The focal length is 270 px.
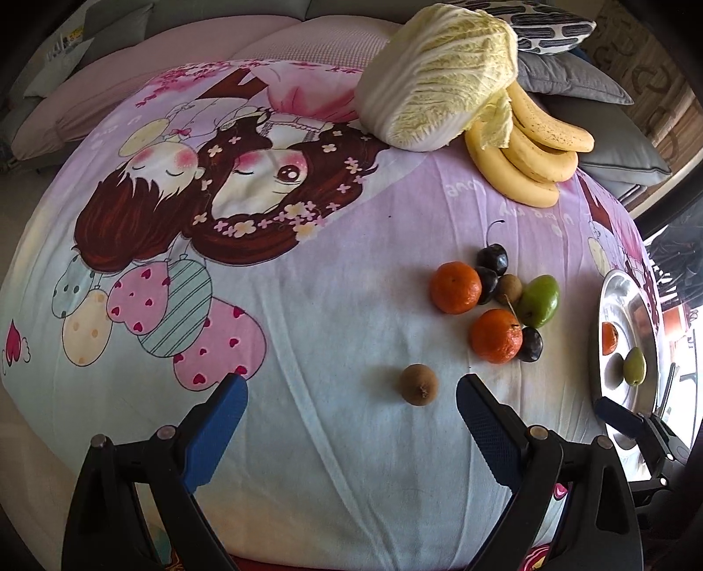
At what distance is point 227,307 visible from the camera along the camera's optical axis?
0.558 feet

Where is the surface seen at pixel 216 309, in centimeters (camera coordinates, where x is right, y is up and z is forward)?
(-9.1, -0.5, 16.8)

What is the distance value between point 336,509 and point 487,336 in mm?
156

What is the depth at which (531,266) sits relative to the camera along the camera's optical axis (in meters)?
0.22

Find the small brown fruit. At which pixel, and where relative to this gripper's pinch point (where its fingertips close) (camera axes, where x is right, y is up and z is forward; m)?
(419, 383), offset (0.042, -0.015, 0.024)

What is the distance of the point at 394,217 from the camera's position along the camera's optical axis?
211 mm

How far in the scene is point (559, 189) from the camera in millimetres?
284

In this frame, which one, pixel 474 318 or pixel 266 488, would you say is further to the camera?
pixel 474 318

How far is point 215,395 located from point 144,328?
0.390 ft

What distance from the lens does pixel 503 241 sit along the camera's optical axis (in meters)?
0.23

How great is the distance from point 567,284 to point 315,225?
26.7cm

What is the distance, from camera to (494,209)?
23.7cm

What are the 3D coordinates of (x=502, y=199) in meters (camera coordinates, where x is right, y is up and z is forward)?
(0.168, 0.114, 0.248)

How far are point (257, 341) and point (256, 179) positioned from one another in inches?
5.50

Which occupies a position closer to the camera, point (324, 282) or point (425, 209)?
point (324, 282)

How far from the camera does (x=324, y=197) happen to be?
209 millimetres

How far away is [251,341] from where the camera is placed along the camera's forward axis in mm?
165
